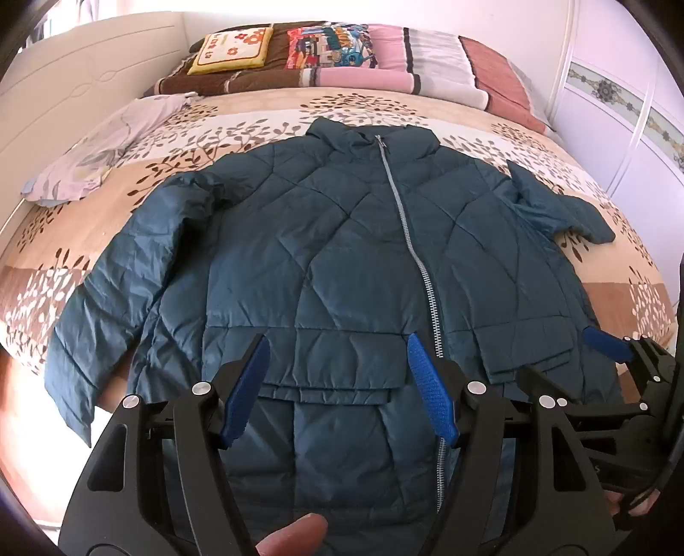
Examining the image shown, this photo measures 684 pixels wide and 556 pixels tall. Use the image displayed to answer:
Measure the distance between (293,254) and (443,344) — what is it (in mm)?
154

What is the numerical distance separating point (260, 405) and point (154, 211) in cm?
23.7

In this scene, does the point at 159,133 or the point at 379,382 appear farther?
the point at 159,133

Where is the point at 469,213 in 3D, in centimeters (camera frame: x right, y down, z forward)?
(17.1, -8.2, 30.8)

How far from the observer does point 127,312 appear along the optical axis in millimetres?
202

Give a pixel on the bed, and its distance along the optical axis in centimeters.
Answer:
(274,116), 55.3 centimeters

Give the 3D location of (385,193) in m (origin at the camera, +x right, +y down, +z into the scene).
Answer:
(0.062, -0.107, 0.328)

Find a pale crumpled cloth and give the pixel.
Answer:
(98, 154)

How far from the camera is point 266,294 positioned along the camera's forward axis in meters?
0.213

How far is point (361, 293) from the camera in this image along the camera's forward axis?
21.7 centimetres

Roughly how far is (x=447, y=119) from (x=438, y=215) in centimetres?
53.6

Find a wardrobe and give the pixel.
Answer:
[620,111]

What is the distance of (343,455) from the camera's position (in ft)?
0.503

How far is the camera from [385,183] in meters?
0.345

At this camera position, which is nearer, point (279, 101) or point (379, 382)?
point (379, 382)

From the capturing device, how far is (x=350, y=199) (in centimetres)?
30.9

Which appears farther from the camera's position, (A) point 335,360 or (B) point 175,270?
(B) point 175,270

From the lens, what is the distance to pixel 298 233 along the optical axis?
0.849ft

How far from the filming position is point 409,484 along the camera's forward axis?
143 millimetres

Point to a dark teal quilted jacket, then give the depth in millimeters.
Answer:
[334, 265], 232 millimeters

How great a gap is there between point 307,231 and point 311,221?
0.73 inches

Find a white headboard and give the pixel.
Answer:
[77, 81]
